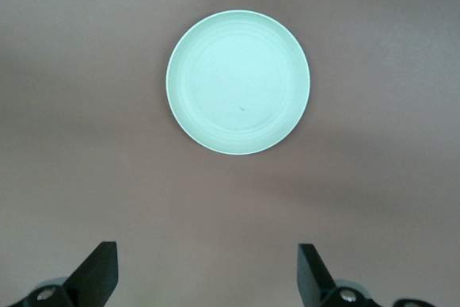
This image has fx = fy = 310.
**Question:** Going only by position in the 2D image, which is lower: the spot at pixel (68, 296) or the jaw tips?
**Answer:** the spot at pixel (68, 296)

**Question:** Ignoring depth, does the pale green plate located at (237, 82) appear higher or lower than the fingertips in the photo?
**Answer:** higher

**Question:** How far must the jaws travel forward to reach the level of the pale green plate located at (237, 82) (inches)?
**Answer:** ~13.8 inches

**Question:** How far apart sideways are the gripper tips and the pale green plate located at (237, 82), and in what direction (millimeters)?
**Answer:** 26 millimeters to the right

